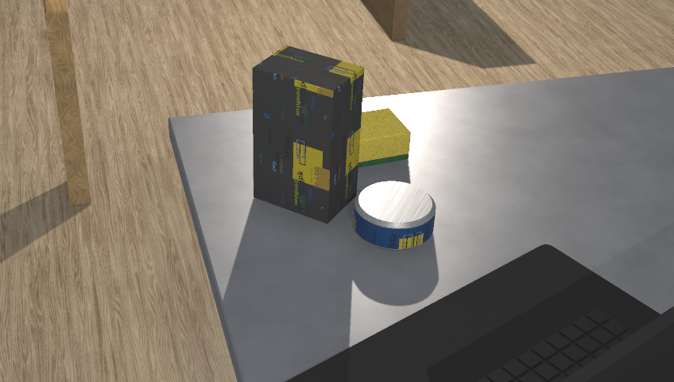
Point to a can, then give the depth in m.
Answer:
[393,216], 0.978 m

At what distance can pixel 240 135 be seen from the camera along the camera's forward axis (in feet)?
3.83

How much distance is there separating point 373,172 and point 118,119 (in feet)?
5.97

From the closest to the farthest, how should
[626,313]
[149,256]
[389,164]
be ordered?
[626,313], [389,164], [149,256]

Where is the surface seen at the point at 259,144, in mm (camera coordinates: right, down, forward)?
(-82, -49, 1016)

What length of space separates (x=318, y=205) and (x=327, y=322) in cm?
16.4

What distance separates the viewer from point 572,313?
897 millimetres

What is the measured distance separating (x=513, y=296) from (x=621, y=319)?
0.332 ft

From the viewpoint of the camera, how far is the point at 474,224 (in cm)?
103.3

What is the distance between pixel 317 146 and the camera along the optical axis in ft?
3.21

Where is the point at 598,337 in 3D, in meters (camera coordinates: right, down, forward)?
(0.237, 0.132, 0.870)

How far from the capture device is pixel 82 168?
7.753 feet

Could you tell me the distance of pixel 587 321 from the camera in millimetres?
887

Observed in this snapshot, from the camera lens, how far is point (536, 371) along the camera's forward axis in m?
0.83

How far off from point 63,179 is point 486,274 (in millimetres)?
1800

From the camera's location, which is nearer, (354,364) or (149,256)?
(354,364)

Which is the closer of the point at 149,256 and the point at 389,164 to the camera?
the point at 389,164

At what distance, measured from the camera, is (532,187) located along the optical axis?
1.10 m
